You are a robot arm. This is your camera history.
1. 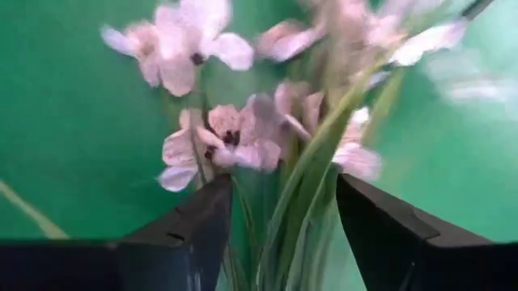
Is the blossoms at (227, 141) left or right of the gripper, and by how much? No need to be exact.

Left 23 millimetres.

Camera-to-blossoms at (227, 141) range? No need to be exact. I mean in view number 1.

Approx. 107 millimetres.

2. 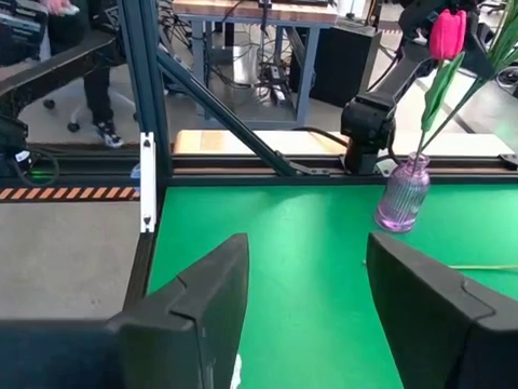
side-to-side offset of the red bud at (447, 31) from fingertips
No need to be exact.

Right 191 millimetres.

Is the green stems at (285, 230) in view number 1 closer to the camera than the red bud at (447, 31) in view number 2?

Yes.

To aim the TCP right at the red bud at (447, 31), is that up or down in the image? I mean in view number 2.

Up.

